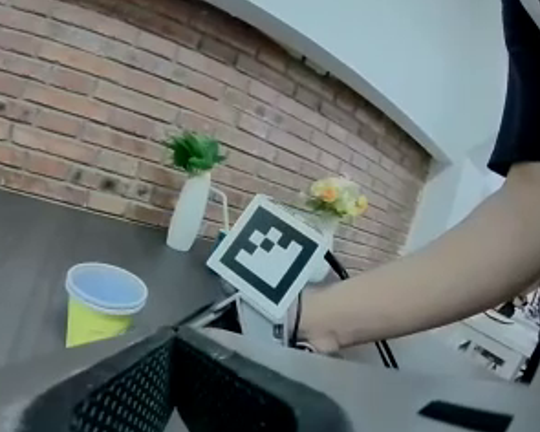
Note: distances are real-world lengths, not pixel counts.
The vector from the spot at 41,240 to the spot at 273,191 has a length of 29.8 inches.
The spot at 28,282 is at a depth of 10.1 inches.
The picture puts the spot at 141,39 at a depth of 24.2 inches.
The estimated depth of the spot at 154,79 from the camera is 26.2 inches.
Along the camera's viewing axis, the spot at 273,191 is 39.2 inches out.
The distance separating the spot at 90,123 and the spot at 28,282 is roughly 20.0 inches.
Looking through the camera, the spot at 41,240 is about 14.6 inches away.
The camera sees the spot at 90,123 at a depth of 23.5 inches.
